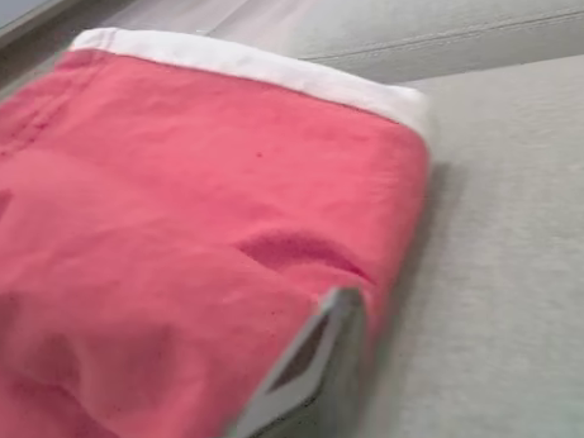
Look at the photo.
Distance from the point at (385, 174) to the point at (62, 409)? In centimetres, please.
10.7 centimetres.
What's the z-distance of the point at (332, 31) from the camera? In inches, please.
22.8 inches.
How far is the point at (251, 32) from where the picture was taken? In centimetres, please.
198.9 centimetres.
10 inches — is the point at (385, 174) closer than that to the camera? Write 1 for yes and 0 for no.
1
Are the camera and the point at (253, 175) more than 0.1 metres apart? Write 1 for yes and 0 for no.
1
